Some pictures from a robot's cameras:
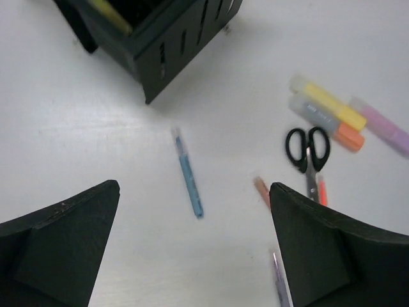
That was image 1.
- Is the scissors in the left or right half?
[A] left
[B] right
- B
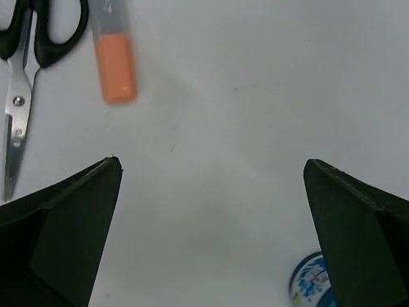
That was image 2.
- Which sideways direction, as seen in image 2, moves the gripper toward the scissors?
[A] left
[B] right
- A
